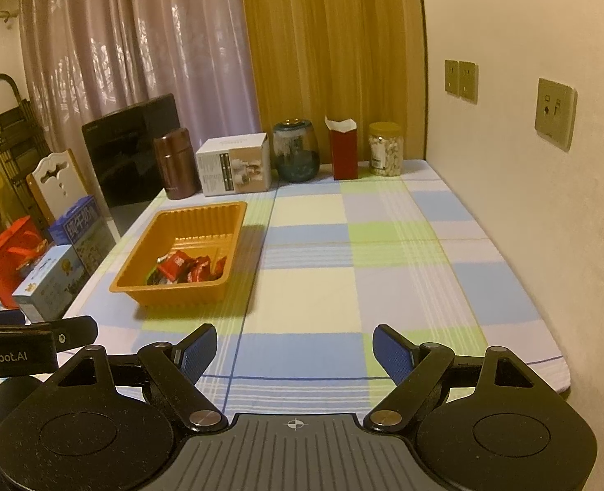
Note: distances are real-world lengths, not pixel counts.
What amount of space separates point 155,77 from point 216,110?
450mm

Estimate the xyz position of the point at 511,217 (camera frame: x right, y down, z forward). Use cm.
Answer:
(38.0, -5.3, 46.7)

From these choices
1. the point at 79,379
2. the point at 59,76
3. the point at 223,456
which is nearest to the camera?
the point at 223,456

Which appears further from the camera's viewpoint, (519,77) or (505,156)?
(505,156)

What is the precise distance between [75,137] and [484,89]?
2.329m

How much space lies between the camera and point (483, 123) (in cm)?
51.9

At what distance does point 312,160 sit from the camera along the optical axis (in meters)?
0.824

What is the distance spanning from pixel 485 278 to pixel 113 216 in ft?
4.333

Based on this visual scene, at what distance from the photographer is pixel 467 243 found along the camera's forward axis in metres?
0.545

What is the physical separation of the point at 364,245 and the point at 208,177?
1.542 ft

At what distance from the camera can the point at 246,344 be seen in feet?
1.345

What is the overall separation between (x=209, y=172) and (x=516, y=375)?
0.821 metres

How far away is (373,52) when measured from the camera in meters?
0.736

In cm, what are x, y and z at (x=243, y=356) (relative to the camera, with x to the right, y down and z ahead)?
(-7.8, 14.9, 39.3)

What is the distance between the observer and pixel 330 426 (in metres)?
0.054

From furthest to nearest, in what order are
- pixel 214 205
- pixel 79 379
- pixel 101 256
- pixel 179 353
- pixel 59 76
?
1. pixel 59 76
2. pixel 101 256
3. pixel 214 205
4. pixel 179 353
5. pixel 79 379

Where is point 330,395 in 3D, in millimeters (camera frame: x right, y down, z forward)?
(34, 175, 332)

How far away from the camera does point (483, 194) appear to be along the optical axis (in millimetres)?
570

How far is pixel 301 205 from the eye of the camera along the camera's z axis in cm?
73.9

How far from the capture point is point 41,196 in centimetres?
109.8

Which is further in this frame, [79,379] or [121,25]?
[121,25]

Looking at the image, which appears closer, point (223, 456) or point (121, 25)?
point (223, 456)

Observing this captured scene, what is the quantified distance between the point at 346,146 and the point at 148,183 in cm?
74.8
